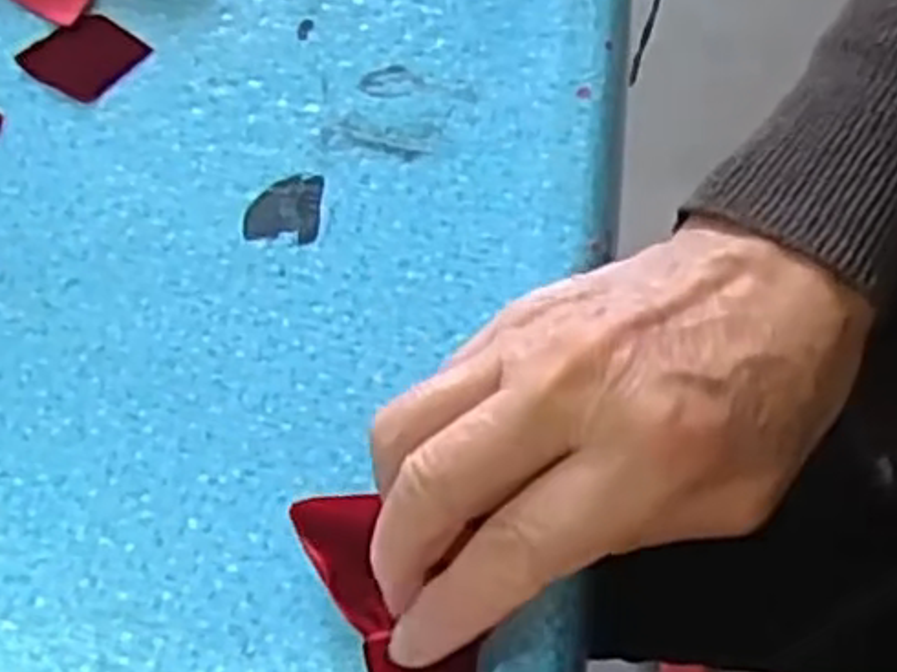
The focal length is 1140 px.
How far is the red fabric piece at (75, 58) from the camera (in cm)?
41.0
